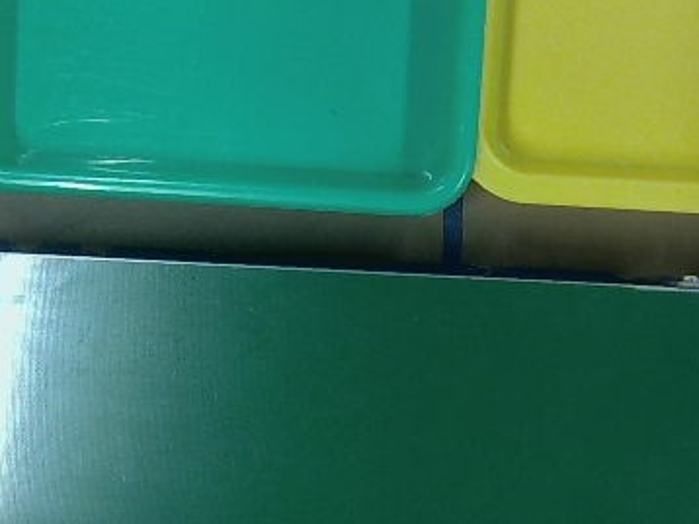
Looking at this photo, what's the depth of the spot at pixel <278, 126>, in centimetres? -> Around 46.4 centimetres.
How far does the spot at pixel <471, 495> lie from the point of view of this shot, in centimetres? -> The camera is 40.2 centimetres from the spot at pixel <471, 495>.
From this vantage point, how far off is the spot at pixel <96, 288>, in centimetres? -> Maybe 40.7 centimetres.
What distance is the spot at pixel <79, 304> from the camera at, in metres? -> The depth is 0.408 metres.
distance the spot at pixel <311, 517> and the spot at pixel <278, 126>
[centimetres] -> Somewhere around 19.3 centimetres.
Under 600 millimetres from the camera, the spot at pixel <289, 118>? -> yes
